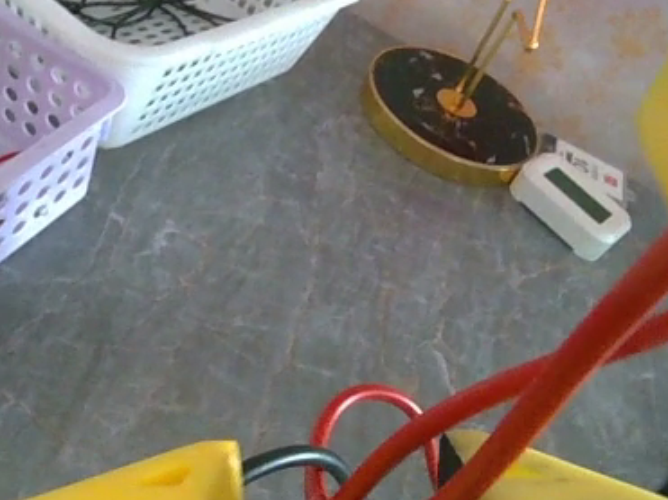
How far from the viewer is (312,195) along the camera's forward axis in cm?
47.6

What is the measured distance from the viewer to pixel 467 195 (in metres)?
0.537

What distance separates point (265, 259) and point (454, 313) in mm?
125

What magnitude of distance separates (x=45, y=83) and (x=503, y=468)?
0.357 m

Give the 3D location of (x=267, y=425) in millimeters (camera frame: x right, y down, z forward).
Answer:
(-33, 87, 356)

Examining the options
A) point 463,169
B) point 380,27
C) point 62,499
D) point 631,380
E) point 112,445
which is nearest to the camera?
point 62,499

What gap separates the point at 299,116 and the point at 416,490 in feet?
0.932

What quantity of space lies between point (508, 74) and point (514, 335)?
0.329 metres

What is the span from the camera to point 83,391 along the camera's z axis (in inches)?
13.13

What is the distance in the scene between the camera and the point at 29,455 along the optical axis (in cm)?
30.7

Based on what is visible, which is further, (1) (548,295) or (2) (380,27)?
(2) (380,27)

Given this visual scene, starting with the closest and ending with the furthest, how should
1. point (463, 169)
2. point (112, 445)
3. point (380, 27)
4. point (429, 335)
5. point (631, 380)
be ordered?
point (112, 445)
point (429, 335)
point (631, 380)
point (463, 169)
point (380, 27)

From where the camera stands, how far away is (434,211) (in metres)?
0.510

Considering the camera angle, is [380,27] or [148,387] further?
[380,27]

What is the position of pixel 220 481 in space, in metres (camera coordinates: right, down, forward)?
(-0.013, 0.026, 0.081)

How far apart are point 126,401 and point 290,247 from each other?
144 mm

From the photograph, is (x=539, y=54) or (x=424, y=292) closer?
(x=424, y=292)

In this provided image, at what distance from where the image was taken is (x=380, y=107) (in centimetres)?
54.0

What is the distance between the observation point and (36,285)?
360mm

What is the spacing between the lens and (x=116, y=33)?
19.86 inches

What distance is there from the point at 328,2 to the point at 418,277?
184 millimetres

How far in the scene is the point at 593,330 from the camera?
0.206ft

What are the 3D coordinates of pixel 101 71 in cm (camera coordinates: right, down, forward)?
(-11.7, -9.0, 35.0)
